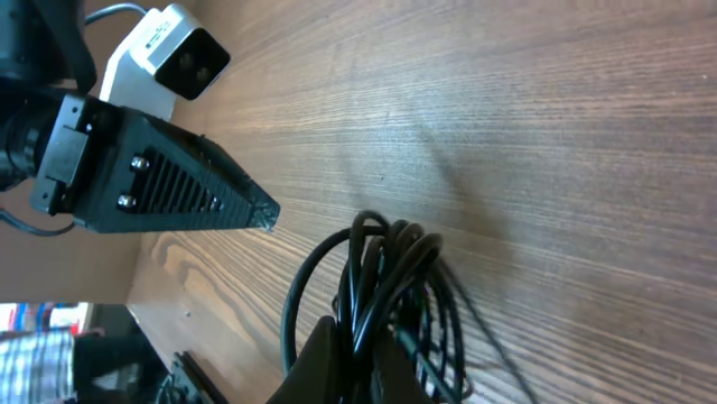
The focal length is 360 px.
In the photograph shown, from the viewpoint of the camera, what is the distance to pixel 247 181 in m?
0.231

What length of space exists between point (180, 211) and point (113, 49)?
79.2 centimetres

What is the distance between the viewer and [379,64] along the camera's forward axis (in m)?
0.357

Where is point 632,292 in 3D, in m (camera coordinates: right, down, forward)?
(0.144, 0.047, 0.186)

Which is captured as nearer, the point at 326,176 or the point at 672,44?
the point at 672,44

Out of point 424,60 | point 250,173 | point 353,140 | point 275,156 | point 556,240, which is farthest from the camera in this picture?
point 250,173

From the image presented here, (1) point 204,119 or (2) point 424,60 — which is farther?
(1) point 204,119

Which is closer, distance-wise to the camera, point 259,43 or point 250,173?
point 250,173

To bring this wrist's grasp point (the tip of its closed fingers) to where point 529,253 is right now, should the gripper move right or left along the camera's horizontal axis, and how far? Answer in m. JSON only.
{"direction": "right", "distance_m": 0.109}

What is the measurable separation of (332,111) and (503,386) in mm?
299

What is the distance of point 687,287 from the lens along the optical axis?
0.172 meters

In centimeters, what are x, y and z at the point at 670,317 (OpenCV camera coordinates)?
(15.3, 5.6, 17.4)

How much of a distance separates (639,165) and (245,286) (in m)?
0.418

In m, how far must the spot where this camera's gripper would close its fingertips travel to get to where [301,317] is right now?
0.296

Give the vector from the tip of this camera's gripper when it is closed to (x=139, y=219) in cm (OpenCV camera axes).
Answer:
(-10.9, -2.6, 8.8)

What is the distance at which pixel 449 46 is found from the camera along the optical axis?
0.299 meters

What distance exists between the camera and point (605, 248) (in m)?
0.198

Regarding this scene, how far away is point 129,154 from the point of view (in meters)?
0.181

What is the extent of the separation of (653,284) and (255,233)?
0.401 m

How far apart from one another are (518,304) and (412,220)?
10.1 cm

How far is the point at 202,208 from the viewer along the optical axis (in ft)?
0.609

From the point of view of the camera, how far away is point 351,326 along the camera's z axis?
0.090m

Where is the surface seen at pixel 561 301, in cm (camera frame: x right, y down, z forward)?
(11.9, 5.8, 20.8)

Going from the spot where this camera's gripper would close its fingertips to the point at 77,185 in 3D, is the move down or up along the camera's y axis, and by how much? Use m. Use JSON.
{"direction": "up", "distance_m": 0.042}

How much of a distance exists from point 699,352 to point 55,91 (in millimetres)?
368

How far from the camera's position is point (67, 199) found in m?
0.178

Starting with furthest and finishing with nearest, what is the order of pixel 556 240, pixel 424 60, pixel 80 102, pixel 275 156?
pixel 275 156 → pixel 424 60 → pixel 556 240 → pixel 80 102
